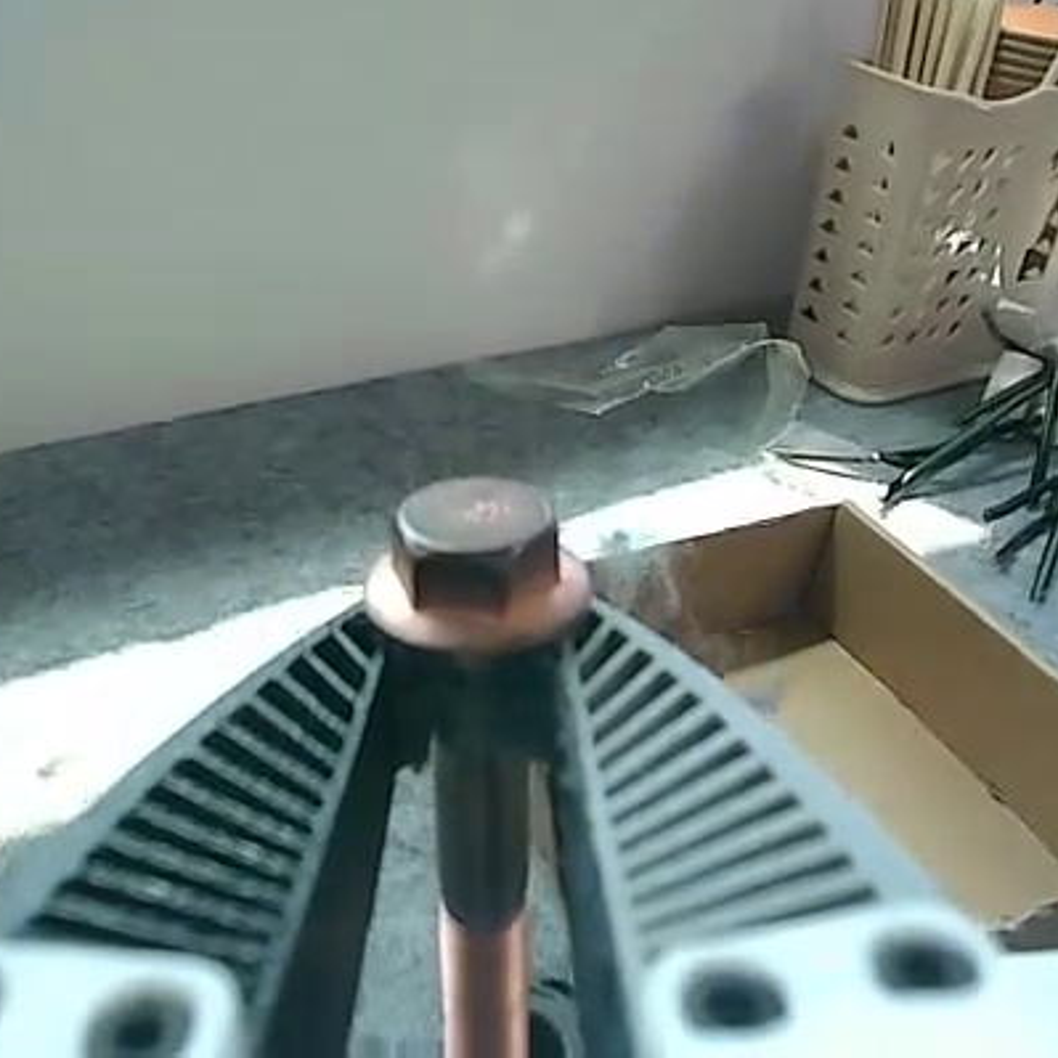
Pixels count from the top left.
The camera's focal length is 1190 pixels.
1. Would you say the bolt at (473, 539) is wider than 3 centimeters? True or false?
false
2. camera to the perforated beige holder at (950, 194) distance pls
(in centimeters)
approx. 57.1 centimeters
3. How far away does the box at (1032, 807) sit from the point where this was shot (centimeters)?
approx. 36.5 centimeters
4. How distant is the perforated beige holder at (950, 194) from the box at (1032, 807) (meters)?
approx. 0.309 meters
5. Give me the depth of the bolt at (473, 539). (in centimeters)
approx. 11.1 centimeters
